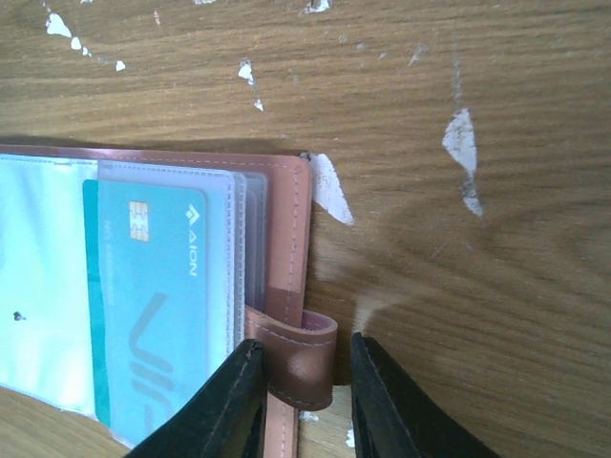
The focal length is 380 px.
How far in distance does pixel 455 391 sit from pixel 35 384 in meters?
0.16

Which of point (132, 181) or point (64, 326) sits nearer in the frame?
point (132, 181)

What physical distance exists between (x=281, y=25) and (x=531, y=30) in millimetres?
57

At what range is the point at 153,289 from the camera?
10.5 cm

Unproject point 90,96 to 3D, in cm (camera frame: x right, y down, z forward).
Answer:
(-7.5, -4.6, 12.8)

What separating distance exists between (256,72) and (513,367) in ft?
0.31

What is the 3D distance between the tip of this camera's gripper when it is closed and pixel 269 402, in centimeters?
2.2

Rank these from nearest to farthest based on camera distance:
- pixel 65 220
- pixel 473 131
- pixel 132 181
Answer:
pixel 473 131 → pixel 132 181 → pixel 65 220

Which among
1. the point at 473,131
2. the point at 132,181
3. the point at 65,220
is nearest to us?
the point at 473,131

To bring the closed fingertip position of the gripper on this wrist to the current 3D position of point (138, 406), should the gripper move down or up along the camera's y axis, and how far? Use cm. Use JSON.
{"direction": "down", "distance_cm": 2.3}

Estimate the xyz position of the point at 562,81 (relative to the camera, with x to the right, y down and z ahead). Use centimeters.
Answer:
(5.0, -2.9, 7.2)

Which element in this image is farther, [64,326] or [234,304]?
[64,326]

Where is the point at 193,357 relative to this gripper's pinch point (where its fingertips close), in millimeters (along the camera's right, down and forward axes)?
(-31, 2, 6)

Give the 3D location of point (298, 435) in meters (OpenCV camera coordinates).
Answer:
(-0.003, 0.060, 0.109)

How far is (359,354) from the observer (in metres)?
0.08

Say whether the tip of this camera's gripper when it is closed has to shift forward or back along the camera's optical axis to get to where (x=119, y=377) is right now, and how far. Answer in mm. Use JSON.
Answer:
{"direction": "forward", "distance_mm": 24}

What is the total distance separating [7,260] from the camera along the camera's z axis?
0.14 m

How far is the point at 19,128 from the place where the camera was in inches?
5.84

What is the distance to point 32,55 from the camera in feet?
0.46

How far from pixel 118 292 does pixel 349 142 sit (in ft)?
0.27

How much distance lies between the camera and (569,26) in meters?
0.07

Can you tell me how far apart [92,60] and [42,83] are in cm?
2.9

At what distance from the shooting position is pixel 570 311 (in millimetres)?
76

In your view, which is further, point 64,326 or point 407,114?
point 64,326

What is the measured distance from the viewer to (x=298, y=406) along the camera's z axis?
0.300 feet

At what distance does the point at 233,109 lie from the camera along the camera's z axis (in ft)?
0.34

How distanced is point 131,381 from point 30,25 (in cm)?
13.4
